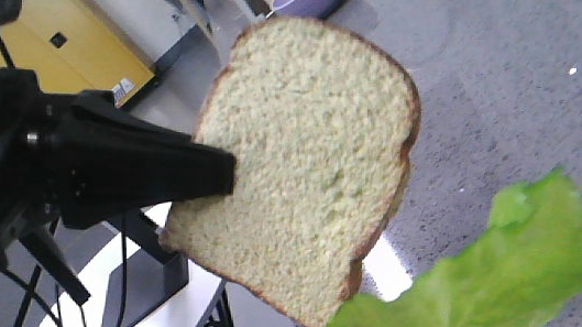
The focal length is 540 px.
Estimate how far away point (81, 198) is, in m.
0.25
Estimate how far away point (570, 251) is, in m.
0.17
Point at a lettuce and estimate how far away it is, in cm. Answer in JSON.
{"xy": [545, 248], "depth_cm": 16.3}
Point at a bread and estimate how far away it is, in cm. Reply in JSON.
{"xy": [315, 110], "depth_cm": 24.7}
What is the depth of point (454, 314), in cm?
15.7
